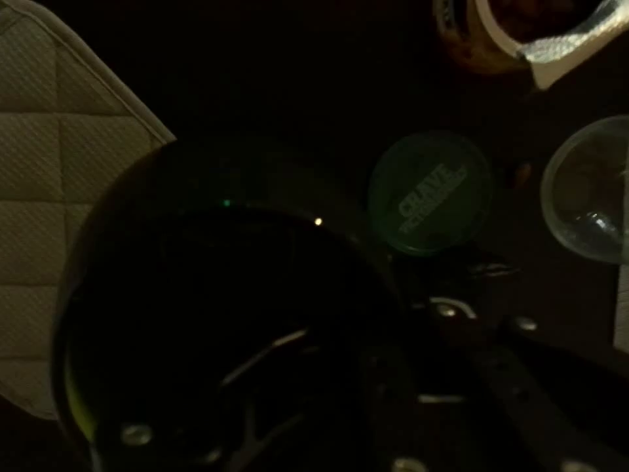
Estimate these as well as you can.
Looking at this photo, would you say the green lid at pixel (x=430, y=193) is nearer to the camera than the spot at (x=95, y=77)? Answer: no
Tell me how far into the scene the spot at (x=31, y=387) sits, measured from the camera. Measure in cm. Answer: approx. 31 centimetres
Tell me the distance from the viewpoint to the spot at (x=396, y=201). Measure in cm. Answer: approx. 34 centimetres
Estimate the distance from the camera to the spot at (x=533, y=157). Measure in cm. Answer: approx. 35 centimetres
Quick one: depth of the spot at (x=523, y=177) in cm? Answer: approx. 35 centimetres
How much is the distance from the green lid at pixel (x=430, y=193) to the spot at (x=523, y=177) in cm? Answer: approx. 7 centimetres
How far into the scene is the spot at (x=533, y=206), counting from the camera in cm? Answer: approx. 35 centimetres
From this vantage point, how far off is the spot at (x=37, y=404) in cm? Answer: approx. 32 centimetres
